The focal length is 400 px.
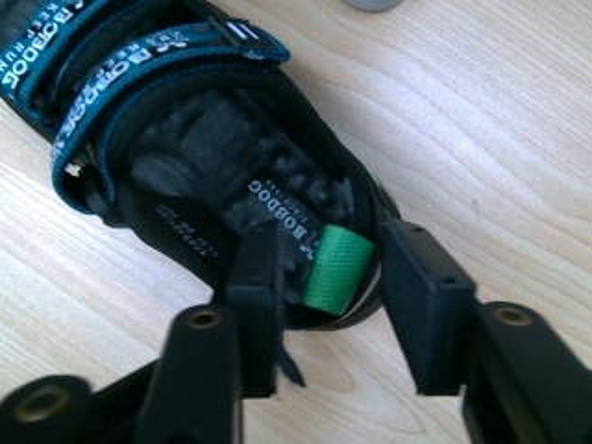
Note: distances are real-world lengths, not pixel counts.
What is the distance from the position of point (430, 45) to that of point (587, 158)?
0.092 meters

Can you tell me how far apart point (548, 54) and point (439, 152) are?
7.1cm

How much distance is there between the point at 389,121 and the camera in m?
0.187

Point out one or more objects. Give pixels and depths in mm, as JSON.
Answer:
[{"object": "sandal", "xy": [185, 139], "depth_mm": 144}]

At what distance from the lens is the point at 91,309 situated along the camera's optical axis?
0.182 meters

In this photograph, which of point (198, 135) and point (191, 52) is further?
point (198, 135)

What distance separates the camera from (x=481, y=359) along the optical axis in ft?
0.215

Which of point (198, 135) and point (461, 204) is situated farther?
point (461, 204)

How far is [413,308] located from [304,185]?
0.237ft

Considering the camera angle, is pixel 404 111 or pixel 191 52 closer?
pixel 191 52

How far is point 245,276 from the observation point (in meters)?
0.077

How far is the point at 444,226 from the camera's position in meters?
0.187

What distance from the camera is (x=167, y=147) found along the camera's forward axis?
14.5cm

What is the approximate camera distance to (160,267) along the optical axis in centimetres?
18.3

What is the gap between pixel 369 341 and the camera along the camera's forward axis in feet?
0.610

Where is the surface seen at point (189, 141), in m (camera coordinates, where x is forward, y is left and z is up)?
(0.144, 0.038, 0.029)

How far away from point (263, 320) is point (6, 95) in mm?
146

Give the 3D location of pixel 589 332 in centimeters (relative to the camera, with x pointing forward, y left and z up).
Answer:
(18.9, -14.0, -5.3)
